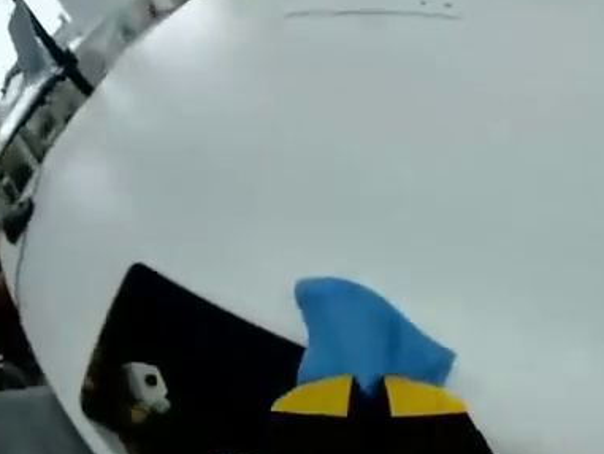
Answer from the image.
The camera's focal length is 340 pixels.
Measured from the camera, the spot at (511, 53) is 25.7 centimeters away.
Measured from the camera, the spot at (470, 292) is 17.5 centimeters away.
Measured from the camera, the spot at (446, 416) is 7.6 centimeters away.
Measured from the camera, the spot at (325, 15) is 40.3 centimeters away.
